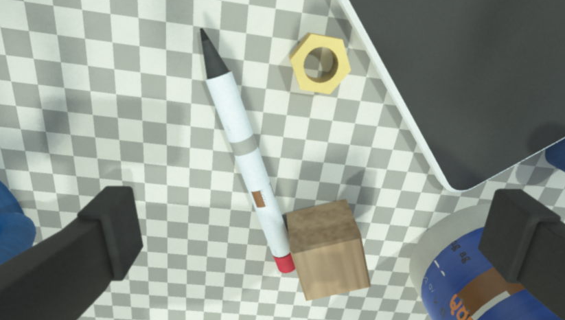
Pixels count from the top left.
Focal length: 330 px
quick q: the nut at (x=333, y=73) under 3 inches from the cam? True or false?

false

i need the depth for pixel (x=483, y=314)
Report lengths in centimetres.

~12 centimetres

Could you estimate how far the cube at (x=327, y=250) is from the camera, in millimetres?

~129 millimetres

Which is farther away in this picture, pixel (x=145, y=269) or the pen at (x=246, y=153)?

pixel (x=145, y=269)

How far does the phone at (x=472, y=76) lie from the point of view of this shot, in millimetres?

~123 millimetres

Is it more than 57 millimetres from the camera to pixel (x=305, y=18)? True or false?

true

